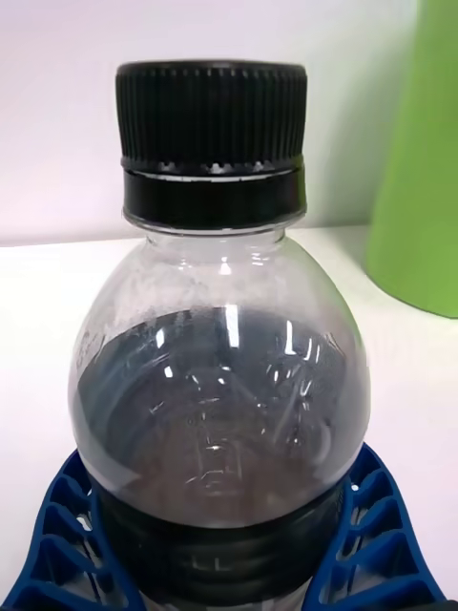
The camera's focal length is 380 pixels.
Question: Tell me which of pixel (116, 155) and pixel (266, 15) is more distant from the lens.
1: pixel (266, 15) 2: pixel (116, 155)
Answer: 2

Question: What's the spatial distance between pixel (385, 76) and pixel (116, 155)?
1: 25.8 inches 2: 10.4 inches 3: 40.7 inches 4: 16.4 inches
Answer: 2

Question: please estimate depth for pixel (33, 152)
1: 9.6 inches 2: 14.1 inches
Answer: 2

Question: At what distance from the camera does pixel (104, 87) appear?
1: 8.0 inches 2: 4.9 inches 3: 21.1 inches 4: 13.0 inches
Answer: 4

